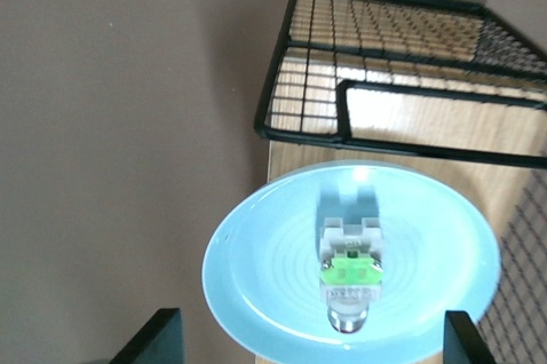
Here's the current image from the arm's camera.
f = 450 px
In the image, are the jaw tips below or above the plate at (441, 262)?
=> Below.
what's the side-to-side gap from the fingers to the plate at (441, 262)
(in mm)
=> Right: 76 mm.
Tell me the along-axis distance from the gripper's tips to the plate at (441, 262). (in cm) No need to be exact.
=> Approx. 13 cm.
